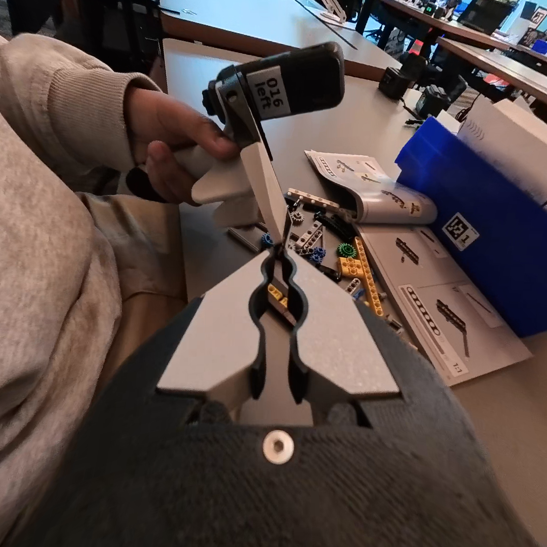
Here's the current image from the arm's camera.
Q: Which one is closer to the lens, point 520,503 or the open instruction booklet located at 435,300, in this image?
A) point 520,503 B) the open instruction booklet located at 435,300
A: A)
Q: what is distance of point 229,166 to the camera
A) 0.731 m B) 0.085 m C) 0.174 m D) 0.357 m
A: C)
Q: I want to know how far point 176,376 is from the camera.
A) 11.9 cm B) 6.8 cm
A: B)
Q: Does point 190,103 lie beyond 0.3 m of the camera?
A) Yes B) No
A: A)
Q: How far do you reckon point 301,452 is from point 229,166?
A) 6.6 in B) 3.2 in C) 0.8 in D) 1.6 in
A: A)
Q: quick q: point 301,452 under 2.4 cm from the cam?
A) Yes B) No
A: B)
